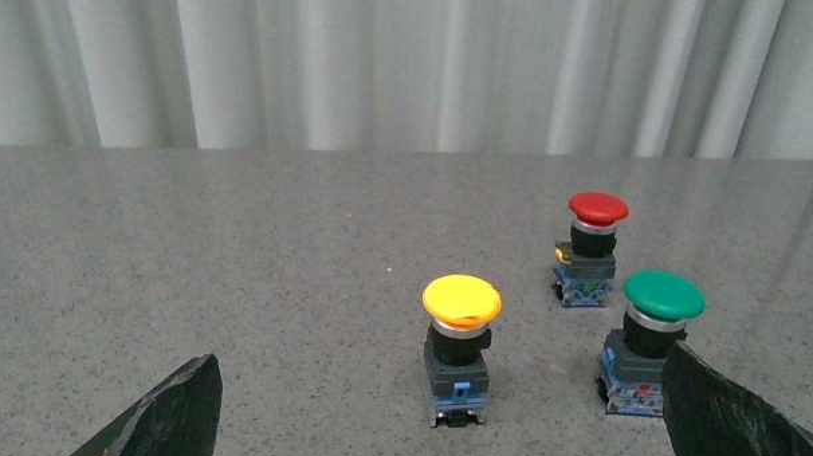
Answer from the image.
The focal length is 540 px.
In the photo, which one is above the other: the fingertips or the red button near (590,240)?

The red button near (590,240) appears above the fingertips in the photo.

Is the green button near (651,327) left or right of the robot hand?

My answer: right.

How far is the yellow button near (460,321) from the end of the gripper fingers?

About 152 mm.

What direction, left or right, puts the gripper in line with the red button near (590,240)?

Easy: right.

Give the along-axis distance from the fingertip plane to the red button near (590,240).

240 mm along the approach axis.

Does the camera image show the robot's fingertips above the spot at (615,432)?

Yes.

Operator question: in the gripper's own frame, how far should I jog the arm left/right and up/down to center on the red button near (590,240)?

The alignment correction needed for the red button near (590,240) in gripper coordinates is 132 mm right and 103 mm down.

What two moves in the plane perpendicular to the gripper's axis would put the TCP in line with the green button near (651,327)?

Aligning the claw with the green button near (651,327) in the gripper's frame takes 125 mm right and 95 mm down.

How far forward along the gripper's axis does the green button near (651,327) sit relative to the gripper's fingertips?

The green button near (651,327) is 134 mm ahead.

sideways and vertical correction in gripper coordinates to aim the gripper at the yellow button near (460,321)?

Move the gripper 28 mm right and 83 mm down.

